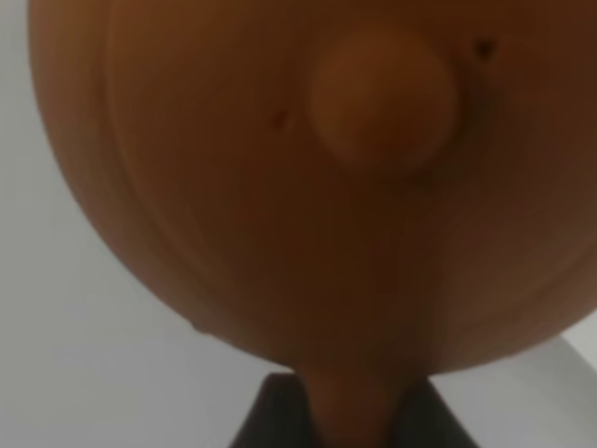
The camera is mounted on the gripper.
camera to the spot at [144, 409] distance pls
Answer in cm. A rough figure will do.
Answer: 33 cm
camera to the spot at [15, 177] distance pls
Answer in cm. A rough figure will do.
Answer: 32 cm
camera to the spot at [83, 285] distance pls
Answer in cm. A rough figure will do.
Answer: 32 cm
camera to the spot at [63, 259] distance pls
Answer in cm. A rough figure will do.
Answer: 32 cm
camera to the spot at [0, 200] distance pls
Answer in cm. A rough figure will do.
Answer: 32 cm
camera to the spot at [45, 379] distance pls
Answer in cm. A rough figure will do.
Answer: 32 cm
